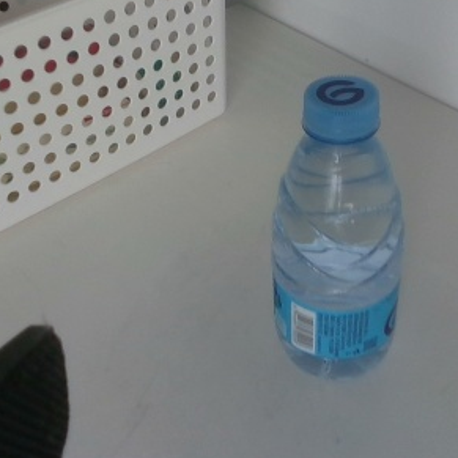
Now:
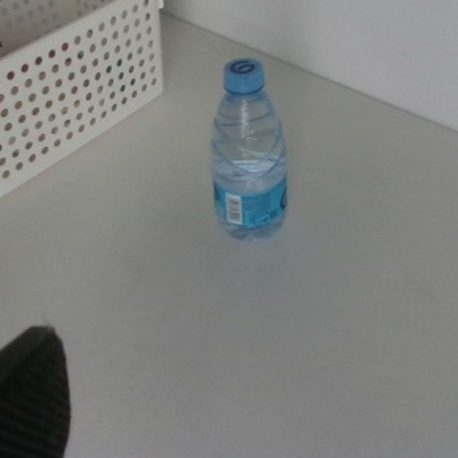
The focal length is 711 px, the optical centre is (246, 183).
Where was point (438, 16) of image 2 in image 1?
out of view
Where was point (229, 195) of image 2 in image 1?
[296, 308]
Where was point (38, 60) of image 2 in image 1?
[20, 51]
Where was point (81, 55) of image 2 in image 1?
[94, 49]
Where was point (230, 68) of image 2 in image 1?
[317, 93]
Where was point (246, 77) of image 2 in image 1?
[346, 113]
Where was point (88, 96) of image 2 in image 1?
[107, 112]
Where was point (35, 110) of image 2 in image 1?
[16, 128]
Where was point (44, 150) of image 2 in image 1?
[34, 186]
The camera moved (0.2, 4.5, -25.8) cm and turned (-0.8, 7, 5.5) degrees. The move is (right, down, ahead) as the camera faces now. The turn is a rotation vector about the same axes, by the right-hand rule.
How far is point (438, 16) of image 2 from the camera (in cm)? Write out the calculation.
Same point in image 1: out of view, so can't triangulate
Depth by eye ≈ 68.4 cm
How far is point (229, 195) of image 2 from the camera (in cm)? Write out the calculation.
Same point in image 1: (296, 308)
Lens distortion: small
With the camera's turn undone = (296, 308) rotated by (0.8, -7, -5.5) degrees = (220, 296)
Shift in y = 296 − 195 = 101 px
Pixels from centre = 296 − 183 = 113 px
Depth = (focal length × move down − pixels from centre × move ahead) / shift = (711 × 4.5 − 113 × (-25.8)) / 101 = (3199.5 − (-2915.4)) / 101 = 6114.9 / 101 = 60.5 cm
